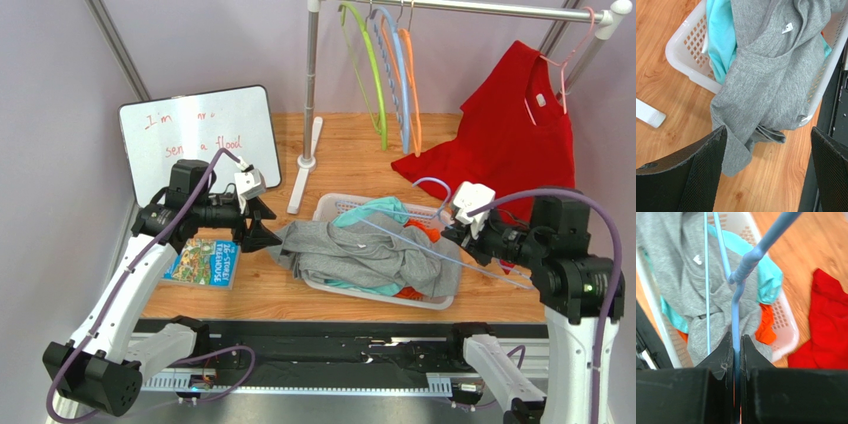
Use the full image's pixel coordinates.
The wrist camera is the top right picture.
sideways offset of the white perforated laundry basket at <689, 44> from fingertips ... left 145 mm
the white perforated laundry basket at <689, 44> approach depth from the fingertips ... 221 mm
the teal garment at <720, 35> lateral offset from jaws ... left 85 mm
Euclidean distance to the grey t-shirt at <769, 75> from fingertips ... 122 mm
